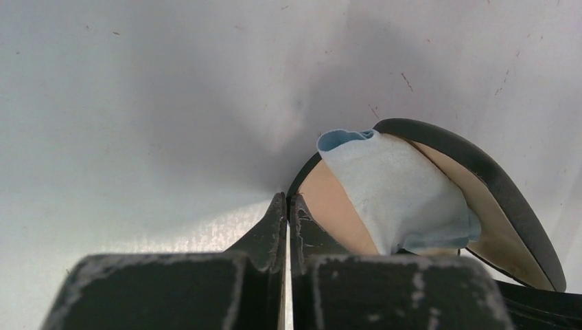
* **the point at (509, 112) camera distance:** 23.4 centimetres.
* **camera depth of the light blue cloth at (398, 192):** 17.4 centimetres.
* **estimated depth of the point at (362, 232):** 19.2 centimetres.
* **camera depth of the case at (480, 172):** 12.0 centimetres.
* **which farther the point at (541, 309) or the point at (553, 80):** The point at (553, 80).
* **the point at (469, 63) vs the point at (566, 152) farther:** The point at (566, 152).
